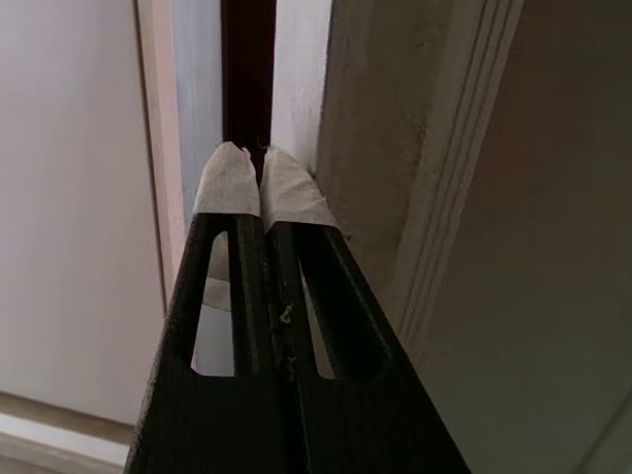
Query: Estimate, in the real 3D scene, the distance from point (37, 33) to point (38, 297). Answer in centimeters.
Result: 51.9 centimeters.
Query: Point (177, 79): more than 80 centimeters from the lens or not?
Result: No.
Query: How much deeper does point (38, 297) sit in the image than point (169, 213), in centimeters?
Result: 22.1 centimeters.
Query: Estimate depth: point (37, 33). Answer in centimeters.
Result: 73.9 centimeters.
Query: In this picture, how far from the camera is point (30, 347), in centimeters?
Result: 120.8 centimeters.
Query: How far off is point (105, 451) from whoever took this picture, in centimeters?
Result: 136.3 centimeters.
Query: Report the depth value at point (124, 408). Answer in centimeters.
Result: 129.2 centimeters.
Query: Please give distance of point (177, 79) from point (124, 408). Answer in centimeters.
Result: 96.1 centimeters.
